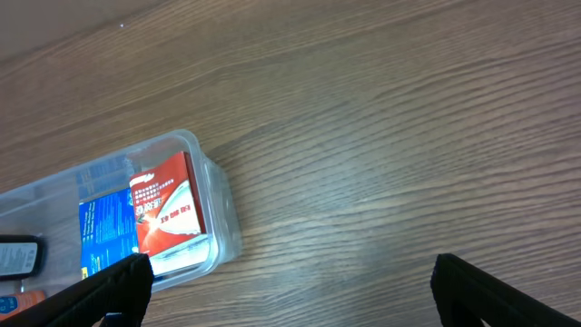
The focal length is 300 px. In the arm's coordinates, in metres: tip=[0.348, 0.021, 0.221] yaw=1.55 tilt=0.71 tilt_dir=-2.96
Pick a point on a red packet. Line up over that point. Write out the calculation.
Red packet: pixel (164, 189)
Going straight down, the gripper lands at: (325, 250)
Error right in the picture ≈ -0.153 m
Error up in the picture ≈ 0.058 m
Picture right, in the arm's axes = (cos(yaw), sin(yaw)) = (cos(1.55), sin(1.55)) = (0.021, 1.000)
Picture up, in the arm's axes = (-sin(yaw), cos(yaw)) = (-1.000, 0.021)
Move = error right × picture right + error up × picture up = -0.153 × (0.021, 1.000) + 0.058 × (-1.000, 0.021) = (-0.061, -0.152) m
Goal = tip + move = (0.348, 0.021) + (-0.061, -0.152) = (0.287, -0.131) m
Length of the move = √((-0.061)² + (-0.152)²) = 0.164 m
Lined up to begin with (within 0.02 m)? 0.164 ≥ 0.02, so no
